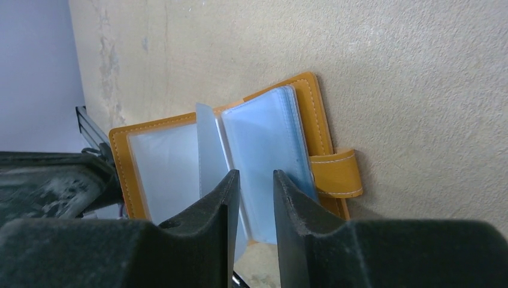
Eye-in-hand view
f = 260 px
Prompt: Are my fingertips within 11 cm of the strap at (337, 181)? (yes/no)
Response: Yes

